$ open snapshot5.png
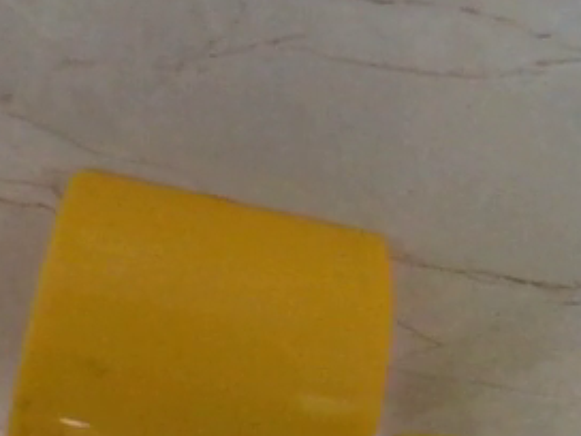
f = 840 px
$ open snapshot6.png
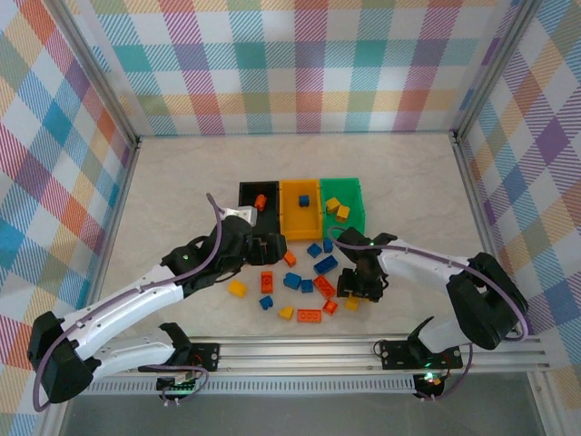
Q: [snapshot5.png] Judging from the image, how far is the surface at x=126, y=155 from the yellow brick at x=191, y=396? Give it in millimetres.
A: 23 mm
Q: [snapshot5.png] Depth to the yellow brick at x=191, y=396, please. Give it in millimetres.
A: 73 mm
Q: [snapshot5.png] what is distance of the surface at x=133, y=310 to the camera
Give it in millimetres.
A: 72 mm
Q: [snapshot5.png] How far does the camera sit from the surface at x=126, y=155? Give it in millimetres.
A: 78 mm
